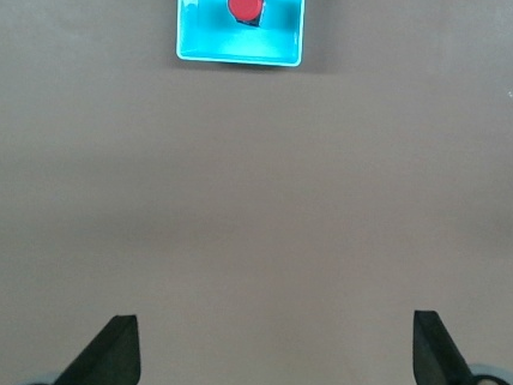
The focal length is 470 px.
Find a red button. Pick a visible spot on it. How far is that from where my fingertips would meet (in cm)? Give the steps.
Where the fingertips would meet: at (279, 323), depth: about 16.4 cm
Red button: at (245, 1), depth: about 51.4 cm
Ahead = object depth - fingertip depth = 51.4 - 16.4 = 35.0 cm
Right of the fingertips: about -6.0 cm
Down from the fingertips: about -22.4 cm
Straight-line distance = sqrt(ahead^2 + right^2 + down^2) = sqrt(35.0^2 + (-6.0)^2 + (-22.4)^2) = 42.0 cm
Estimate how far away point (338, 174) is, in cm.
63.0
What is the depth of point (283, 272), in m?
0.652
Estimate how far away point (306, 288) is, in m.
0.656
